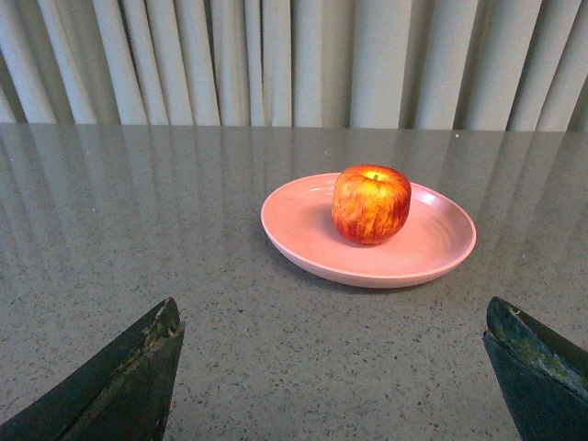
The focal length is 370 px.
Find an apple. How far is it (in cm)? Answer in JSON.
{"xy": [370, 207], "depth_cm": 29.8}
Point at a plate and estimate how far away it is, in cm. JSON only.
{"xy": [435, 239], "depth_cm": 34.2}
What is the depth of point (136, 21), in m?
0.610
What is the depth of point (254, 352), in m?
0.232
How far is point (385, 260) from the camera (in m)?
0.317
